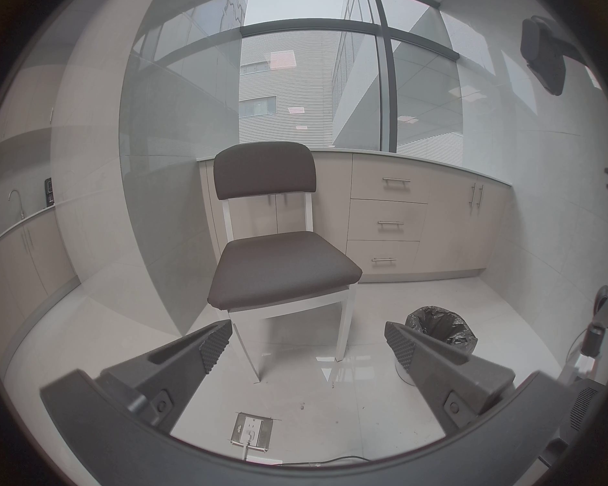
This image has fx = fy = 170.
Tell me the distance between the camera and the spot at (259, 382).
19.5 in
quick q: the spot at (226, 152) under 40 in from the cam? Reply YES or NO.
YES
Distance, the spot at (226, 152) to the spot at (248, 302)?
20.5 in
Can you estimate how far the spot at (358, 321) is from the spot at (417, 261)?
21.2 in
